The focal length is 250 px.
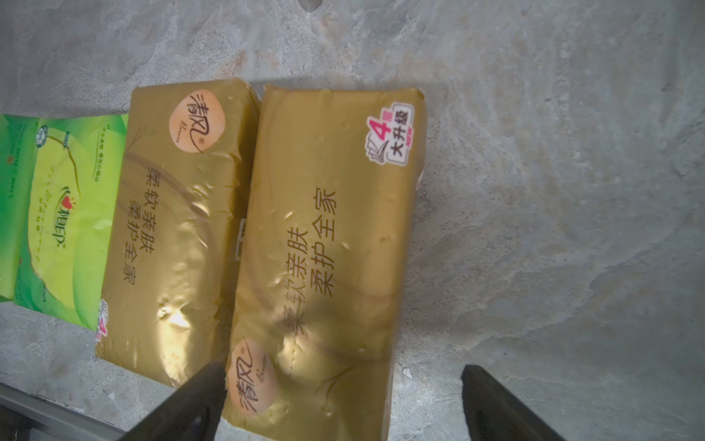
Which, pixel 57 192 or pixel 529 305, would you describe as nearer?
pixel 529 305

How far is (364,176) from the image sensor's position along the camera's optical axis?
0.11m

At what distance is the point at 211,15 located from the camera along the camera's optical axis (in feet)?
0.75

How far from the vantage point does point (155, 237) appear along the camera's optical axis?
131mm

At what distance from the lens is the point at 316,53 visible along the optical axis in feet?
0.65

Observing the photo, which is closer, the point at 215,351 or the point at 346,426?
the point at 346,426

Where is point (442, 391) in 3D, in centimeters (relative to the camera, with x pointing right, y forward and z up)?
(6.5, 16.0, -9.6)

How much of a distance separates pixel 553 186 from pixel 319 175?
0.15 m

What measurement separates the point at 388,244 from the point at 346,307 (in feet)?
0.10

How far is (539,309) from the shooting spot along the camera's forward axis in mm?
149

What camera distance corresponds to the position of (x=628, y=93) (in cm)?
14.3

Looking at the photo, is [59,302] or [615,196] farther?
[59,302]

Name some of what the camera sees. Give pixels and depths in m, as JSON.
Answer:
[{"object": "end gold pack", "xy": [325, 236], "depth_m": 0.107}]

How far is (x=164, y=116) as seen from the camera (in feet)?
0.45

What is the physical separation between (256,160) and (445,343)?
15.4 cm

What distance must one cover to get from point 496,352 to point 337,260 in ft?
0.41

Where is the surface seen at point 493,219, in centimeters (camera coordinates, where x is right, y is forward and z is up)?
(9.7, 15.8, 0.7)

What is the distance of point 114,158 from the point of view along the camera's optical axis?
160 millimetres
